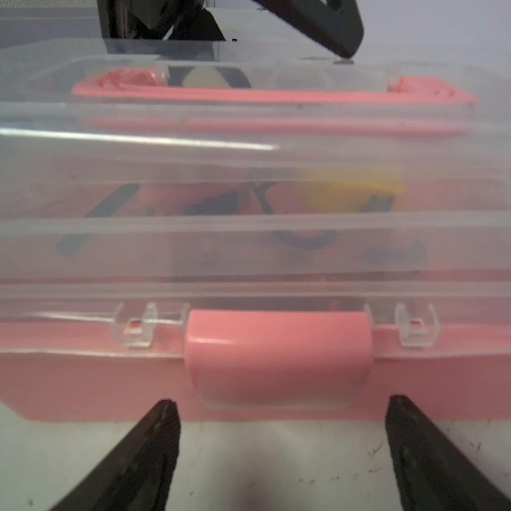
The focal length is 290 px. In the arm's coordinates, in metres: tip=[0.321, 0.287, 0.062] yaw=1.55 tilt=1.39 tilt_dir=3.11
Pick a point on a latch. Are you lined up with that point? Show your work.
Latch: at (277, 354)
Where the gripper would land if lowered straight down: (283, 416)
Error right in the picture: about -0.003 m
Error up in the picture: about 0.002 m
Picture right, in the arm's axes = (cos(yaw), sin(yaw)) = (cos(1.55), sin(1.55)) = (0.021, 1.000)
Picture up, in the arm's axes = (-sin(yaw), cos(yaw)) = (-1.000, 0.021)
Move = error right * picture right + error up * picture up = -0.003 * (0.021, 1.000) + 0.002 * (-1.000, 0.021) = (-0.002, -0.003) m
Goal = tip + move = (0.321, 0.287) + (-0.002, -0.003) = (0.319, 0.284) m
Length of the move = sqrt((-0.002)^2 + (-0.003)^2) = 0.004 m
Lined up (within 0.02 m)? 0.004 < 0.02, so yes
